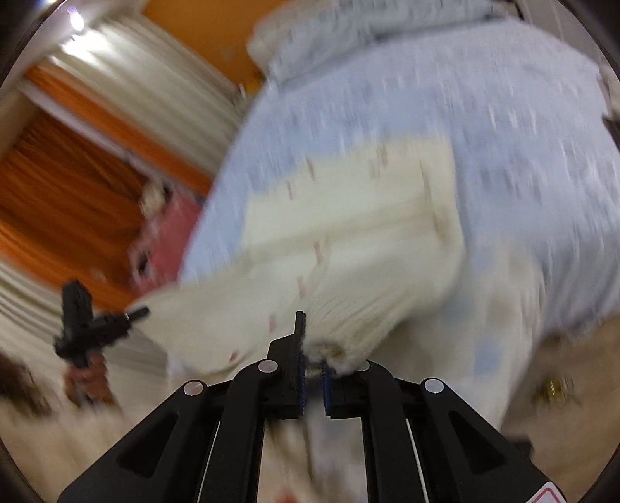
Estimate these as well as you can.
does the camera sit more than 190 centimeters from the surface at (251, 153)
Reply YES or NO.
NO.
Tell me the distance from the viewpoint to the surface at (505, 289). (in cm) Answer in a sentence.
The depth of the surface at (505, 289) is 22.7 centimeters.
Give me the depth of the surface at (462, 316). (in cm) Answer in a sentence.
Along the camera's viewing axis, the surface at (462, 316) is 25.2 centimeters out.
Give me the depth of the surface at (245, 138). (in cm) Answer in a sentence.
The surface at (245, 138) is at a depth of 95.6 centimeters.
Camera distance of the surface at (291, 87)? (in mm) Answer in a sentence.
The surface at (291, 87) is at a depth of 974 millimeters.
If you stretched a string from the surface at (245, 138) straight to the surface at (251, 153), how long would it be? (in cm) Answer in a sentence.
Between the surface at (245, 138) and the surface at (251, 153), the distance is 20.7 centimeters.
